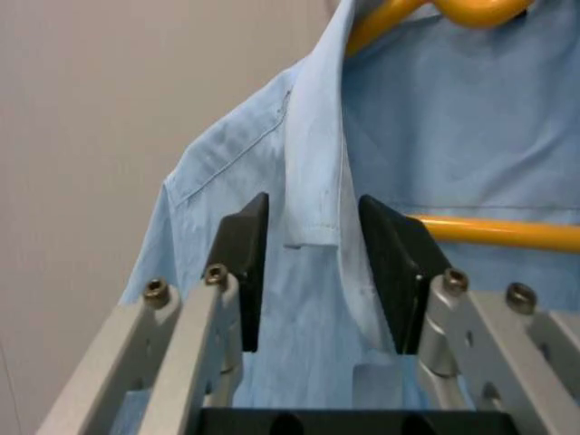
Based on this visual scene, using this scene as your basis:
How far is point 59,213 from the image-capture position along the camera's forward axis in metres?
0.39

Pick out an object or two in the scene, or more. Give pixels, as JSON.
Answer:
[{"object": "collar", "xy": [314, 154]}]

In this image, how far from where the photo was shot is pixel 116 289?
422mm

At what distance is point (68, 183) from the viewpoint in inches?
15.62
